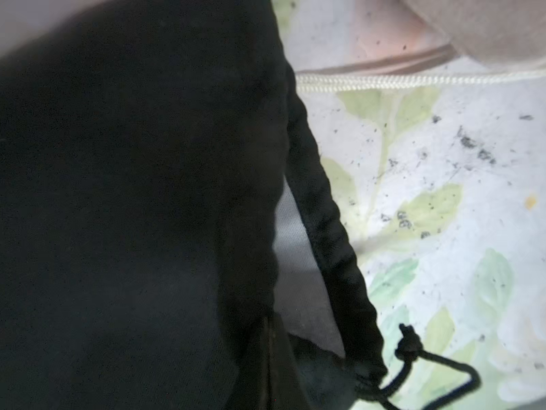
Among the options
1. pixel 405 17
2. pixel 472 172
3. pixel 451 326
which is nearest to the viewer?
pixel 405 17

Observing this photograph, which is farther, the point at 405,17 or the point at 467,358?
the point at 467,358

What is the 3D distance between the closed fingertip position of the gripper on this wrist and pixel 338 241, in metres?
0.054

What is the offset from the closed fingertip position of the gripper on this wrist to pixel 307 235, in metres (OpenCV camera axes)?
(0.020, -0.033, 0.029)

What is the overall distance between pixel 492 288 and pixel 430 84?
13.5 centimetres

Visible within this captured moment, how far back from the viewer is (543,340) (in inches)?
6.84

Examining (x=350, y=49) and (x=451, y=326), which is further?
(x=451, y=326)

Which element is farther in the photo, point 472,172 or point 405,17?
point 472,172

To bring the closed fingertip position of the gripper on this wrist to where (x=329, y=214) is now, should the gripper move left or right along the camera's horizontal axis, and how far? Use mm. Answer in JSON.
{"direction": "right", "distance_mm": 31}

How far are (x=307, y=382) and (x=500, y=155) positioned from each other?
159 millimetres

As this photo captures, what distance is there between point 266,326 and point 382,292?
99 millimetres

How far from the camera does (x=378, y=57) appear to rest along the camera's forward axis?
0.370ft

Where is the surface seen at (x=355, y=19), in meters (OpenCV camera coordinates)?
(0.039, -0.083, 0.108)

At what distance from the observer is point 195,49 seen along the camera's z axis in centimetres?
9.9

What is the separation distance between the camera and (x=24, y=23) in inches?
3.87

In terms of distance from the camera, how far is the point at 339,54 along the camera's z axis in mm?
111

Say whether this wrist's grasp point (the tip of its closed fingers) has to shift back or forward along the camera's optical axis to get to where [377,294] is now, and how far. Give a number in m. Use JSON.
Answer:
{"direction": "forward", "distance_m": 0.055}

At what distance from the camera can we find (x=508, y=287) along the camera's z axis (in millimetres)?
158

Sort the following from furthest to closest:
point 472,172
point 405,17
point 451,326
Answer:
point 451,326, point 472,172, point 405,17

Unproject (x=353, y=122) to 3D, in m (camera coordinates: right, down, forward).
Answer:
(0.042, -0.041, 0.121)

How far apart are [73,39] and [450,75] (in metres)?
0.179

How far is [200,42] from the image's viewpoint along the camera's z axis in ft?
0.324

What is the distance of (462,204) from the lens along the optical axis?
13.9cm

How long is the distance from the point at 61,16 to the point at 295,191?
129 mm

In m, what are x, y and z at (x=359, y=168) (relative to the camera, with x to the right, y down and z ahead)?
(0.048, -0.019, 0.128)

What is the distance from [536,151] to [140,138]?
215 millimetres

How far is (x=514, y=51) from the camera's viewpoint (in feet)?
0.230
